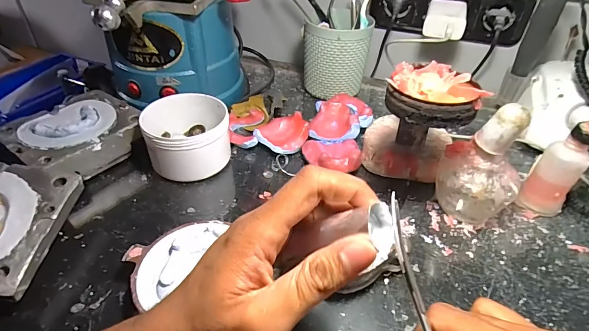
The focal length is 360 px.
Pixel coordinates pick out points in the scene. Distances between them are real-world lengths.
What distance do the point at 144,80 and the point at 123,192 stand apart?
136 millimetres

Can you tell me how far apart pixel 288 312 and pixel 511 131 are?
253 mm

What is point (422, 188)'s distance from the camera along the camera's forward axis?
40.1 centimetres

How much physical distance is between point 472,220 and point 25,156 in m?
0.450

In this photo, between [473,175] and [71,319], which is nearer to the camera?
[71,319]

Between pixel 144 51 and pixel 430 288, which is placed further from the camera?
pixel 144 51

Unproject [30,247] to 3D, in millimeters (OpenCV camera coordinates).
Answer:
(-206, 64, 279)

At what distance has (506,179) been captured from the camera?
33.2cm

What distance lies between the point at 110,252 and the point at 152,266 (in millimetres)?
67

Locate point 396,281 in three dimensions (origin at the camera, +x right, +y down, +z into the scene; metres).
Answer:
(0.089, 0.100, 0.310)

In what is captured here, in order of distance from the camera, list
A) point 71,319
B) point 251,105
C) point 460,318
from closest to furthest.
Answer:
point 460,318 → point 71,319 → point 251,105

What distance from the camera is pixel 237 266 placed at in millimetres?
176

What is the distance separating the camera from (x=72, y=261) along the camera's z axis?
0.317 m

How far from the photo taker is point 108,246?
1.078ft

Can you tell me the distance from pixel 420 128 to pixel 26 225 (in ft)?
1.239

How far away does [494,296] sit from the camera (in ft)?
0.993

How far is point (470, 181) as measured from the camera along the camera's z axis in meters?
0.333

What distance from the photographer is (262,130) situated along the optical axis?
0.454 metres

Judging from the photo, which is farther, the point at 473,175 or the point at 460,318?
the point at 473,175

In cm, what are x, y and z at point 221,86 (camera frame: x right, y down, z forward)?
(-9.7, -10.4, 47.2)

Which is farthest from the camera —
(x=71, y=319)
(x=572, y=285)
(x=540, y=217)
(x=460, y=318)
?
(x=540, y=217)

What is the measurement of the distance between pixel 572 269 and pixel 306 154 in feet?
0.916

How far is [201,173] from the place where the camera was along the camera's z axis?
1.288 feet
